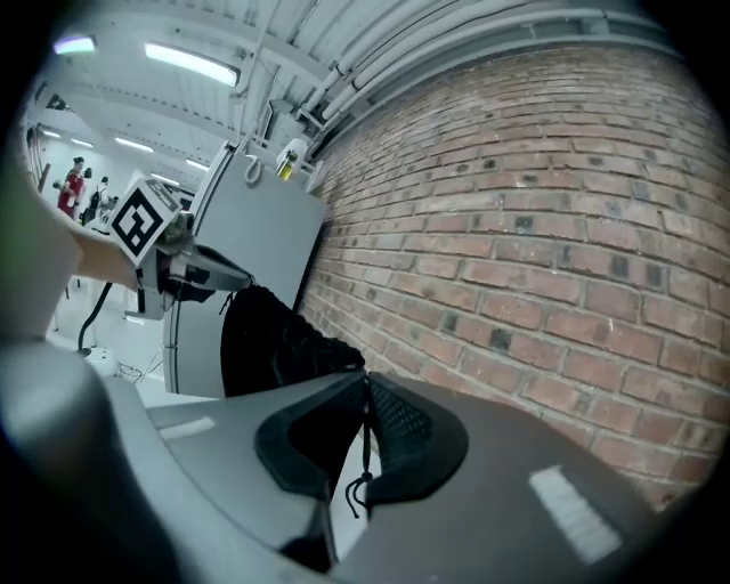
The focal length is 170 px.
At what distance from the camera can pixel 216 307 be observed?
56.5 cm

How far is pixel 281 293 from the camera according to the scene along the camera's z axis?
2.442ft

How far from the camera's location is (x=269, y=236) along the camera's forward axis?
655 mm

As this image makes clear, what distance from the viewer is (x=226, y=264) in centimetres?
20.3

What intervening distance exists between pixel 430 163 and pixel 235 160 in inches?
28.74

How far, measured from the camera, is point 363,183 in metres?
0.746

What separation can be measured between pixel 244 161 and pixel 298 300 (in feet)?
2.392

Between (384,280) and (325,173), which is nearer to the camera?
(384,280)

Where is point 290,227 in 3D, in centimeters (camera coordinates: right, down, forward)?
(-34.4, -27.4, 70.3)

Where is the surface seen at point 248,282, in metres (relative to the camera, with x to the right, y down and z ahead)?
(-0.161, -0.009, 0.204)

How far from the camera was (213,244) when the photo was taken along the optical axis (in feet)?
1.696

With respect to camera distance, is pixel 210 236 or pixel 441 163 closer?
pixel 441 163

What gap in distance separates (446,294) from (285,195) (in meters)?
0.737

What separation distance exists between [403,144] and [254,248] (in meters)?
0.768

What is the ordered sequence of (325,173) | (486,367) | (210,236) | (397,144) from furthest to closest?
(325,173) > (397,144) > (210,236) > (486,367)

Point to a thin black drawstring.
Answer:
(365, 439)

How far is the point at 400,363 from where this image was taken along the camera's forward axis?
0.397 metres

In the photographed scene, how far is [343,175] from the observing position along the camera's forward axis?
3.110ft
